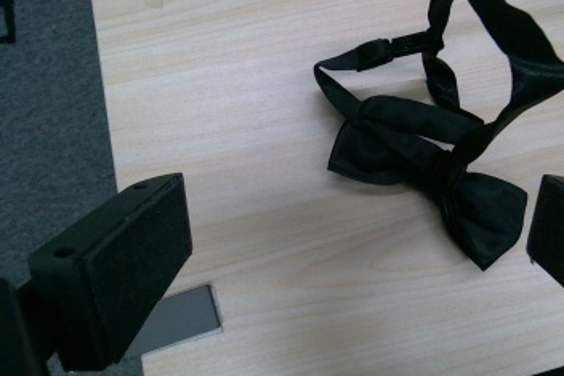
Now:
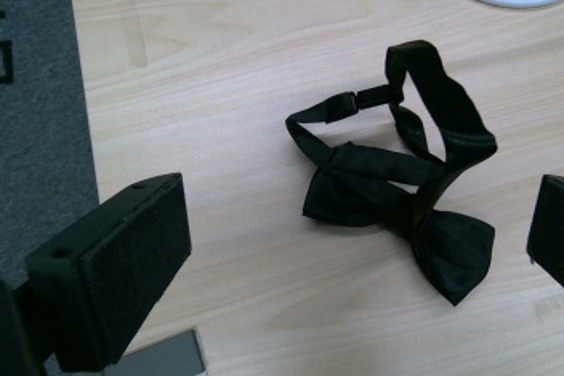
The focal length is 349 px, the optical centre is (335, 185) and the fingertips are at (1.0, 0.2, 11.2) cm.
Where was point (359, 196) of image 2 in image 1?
[390, 149]
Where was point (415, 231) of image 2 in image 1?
[448, 190]
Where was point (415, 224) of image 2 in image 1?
[450, 182]
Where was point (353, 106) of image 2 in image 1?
[387, 53]
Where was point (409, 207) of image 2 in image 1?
[444, 163]
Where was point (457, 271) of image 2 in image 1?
[488, 235]
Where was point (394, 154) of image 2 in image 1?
[429, 107]
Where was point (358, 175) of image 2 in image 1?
[389, 127]
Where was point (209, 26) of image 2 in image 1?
out of view
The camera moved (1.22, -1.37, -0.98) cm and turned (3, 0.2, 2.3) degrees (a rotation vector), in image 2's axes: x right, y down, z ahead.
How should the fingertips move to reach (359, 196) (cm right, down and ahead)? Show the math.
Same point in image 1: (390, 149)
Lens distortion: small
With the camera's turn undone = (390, 149) rotated by (-3, -0.2, -2.3) degrees = (387, 165)
Shift in y = 165 − 196 = -31 px
Pixels from centre = 165 − 185 = -20 px
Depth = (focal length × move down − pixels from centre × move ahead) / shift = (349 × (-1.37) − (-20) × (-0.98)) / (-31) = (-478.13 − 19.6) / (-31) = -497.73 / (-31) = 16.1 cm
Right of the camera = (x − centre x) × depth / focal length = (359 − 335) × 16.1 / 349 = 1.1 cm
Down from the camera = (y − centre y) × depth / focal length = (196 − 185) × 16.1 / 349 = 0.5 cm
From the fingertips = (right, down, depth) − fingertips = (1.1, 0.5, 16.1) − (1.0, 0.2, 11.2) = (0.1, 0.3, 4.9) cm
Would closing now pinch that exact spot? no
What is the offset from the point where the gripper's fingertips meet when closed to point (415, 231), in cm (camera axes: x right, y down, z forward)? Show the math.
Same point in image 1: (448, 190)
Lens distortion: small
With the camera's turn undone = (448, 190) rotated by (-3, -0.2, -2.3) degrees = (447, 204)
Shift in x = 447 − 415 = 32 px
Pixels from centre = 447 − 335 = 112 px
Depth = (focal length × move right − pixels from centre × move ahead) / shift = (349 × 1.22 − 112 × (-0.98)) / 32 = (425.78 − (-109.76)) / 32 = 535.54 / 32 = 16.7 cm
Right of the camera = (x − centre x) × depth / focal length = (415 − 335) × 16.7 / 349 = 3.8 cm
Down from the camera = (y − centre y) × depth / focal length = (231 − 185) × 16.7 / 349 = 2.2 cm
From the fingertips = (right, down, depth) − fingertips = (3.8, 2.2, 16.7) − (1.0, 0.2, 11.2) = (2.8, 2.0, 5.5) cm
Would closing now pinch that exact spot? no
